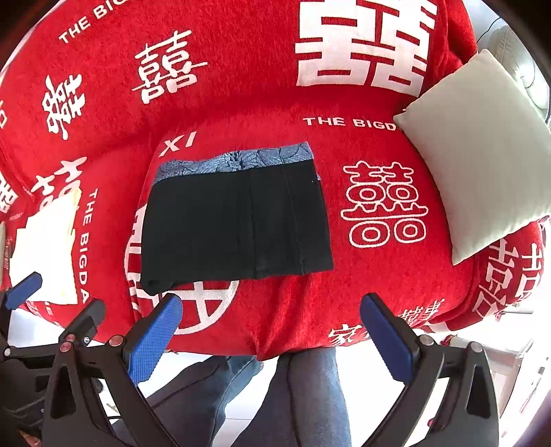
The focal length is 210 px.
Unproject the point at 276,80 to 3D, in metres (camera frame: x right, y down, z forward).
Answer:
(0.013, -0.307, 0.351)

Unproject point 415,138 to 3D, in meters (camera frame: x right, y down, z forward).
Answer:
(0.320, -0.209, 0.356)

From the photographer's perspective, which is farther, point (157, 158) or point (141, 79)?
point (157, 158)

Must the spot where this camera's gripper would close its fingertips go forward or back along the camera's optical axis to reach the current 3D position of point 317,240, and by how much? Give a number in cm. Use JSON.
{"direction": "forward", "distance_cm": 13.1}

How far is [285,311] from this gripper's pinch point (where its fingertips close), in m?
0.20

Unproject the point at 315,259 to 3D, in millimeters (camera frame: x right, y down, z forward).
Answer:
(56, 32, 254)

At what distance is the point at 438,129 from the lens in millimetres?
284

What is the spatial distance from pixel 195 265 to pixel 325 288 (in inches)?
7.52

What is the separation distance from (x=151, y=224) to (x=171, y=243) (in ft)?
0.16

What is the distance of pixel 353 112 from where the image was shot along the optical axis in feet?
1.34

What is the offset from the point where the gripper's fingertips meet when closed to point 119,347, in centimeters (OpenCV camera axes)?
(-6.1, 0.9, -6.9)

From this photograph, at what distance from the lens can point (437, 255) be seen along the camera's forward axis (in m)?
0.30

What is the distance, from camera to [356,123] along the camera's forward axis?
40.1cm

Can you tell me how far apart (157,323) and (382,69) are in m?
0.55

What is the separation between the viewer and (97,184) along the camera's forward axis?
0.42m

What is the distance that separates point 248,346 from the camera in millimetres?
321

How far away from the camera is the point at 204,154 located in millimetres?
406

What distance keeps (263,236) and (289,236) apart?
0.104 ft

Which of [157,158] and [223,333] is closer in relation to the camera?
[223,333]

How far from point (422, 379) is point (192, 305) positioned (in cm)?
33.7

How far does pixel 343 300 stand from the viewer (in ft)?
1.01

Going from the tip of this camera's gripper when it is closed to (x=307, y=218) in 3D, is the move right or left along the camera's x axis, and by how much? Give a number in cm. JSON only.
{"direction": "right", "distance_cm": 4.7}

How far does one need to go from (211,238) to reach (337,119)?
0.36 metres

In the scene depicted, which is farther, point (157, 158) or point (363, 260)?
point (157, 158)

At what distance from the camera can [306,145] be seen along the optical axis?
0.29m
